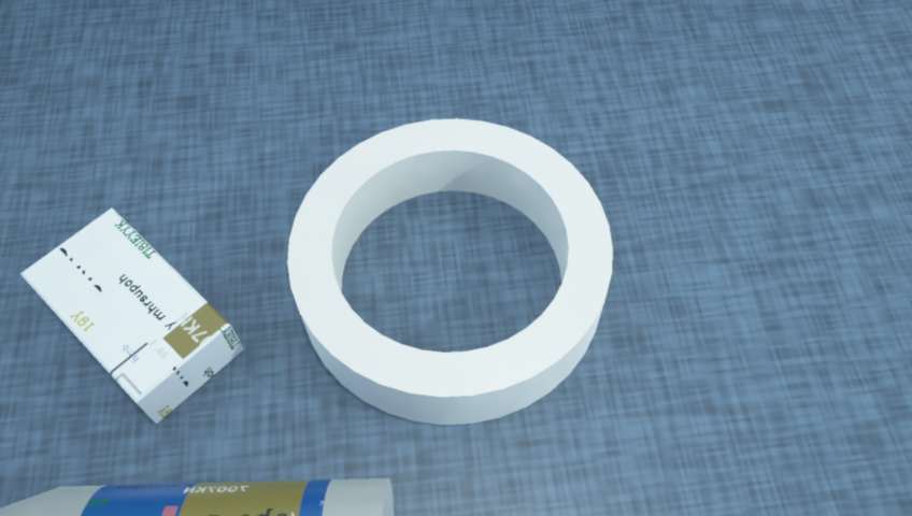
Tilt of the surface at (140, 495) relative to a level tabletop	46°
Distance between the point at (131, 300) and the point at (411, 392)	96 millimetres
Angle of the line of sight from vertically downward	31°
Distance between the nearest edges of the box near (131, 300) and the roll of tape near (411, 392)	21 millimetres
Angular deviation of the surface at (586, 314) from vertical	90°
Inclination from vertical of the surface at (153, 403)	0°
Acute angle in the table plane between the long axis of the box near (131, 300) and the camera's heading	45°
